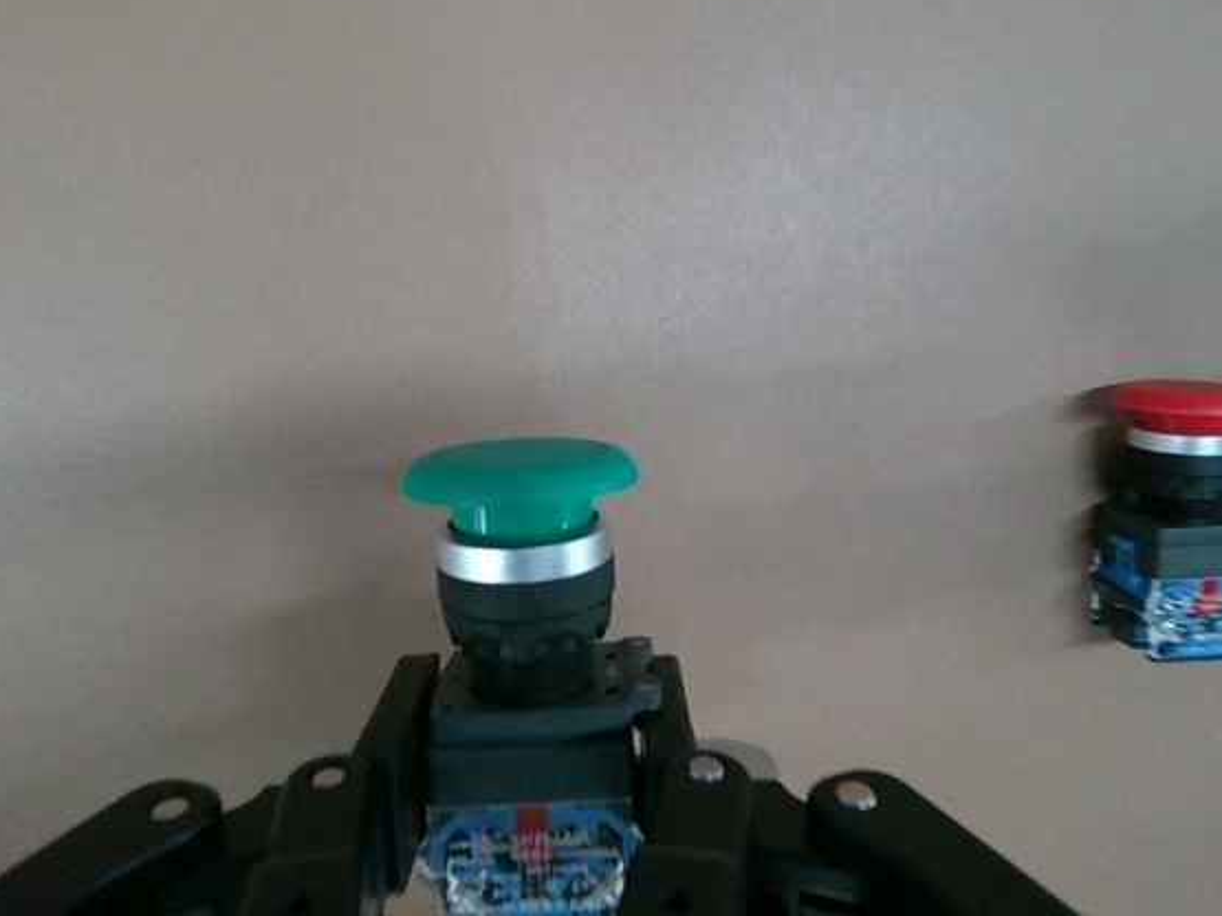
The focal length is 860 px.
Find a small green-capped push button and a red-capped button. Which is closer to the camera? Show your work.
Small green-capped push button: at (511, 492), depth ≈ 13.0 cm
Red-capped button: at (1172, 408), depth ≈ 23.1 cm
Depths: 13.0 < 23.1
Answer: small green-capped push button
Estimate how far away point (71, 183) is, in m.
0.242
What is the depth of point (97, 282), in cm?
24.5
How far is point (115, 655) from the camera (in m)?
0.253
